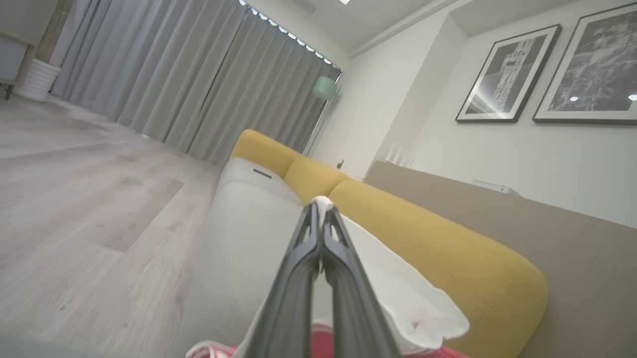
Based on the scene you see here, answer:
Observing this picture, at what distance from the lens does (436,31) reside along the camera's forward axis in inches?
73.60

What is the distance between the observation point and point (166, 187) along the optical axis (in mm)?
1740

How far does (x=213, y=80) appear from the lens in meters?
3.173

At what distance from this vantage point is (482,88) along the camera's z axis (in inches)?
61.98

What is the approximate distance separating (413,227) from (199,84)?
327.8cm

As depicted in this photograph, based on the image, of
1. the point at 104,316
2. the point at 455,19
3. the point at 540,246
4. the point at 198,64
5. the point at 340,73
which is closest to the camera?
the point at 104,316

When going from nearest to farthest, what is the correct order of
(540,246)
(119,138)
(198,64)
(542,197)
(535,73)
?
(540,246) → (542,197) → (535,73) → (119,138) → (198,64)

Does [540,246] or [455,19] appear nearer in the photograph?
[540,246]

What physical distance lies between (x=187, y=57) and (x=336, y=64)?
2032 mm

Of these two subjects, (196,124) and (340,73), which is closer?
(196,124)

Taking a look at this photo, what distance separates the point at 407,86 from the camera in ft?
6.286

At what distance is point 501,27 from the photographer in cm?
166.8

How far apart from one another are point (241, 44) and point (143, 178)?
2.379m

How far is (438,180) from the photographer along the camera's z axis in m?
1.299

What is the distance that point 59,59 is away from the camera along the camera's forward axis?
2.540 metres

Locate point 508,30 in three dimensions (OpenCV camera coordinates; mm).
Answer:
(1313, -1100, 1597)

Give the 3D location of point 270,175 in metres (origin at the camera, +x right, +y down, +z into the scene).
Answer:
(-0.401, -0.121, 2.065)

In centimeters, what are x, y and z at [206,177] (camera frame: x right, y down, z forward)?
(-117.9, -12.3, 254.9)

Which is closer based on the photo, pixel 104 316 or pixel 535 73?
pixel 104 316

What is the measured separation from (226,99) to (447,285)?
338.4 cm

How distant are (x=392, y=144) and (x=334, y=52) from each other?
2.406m

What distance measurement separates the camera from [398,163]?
1.921 m

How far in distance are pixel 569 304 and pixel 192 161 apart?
127.08 inches
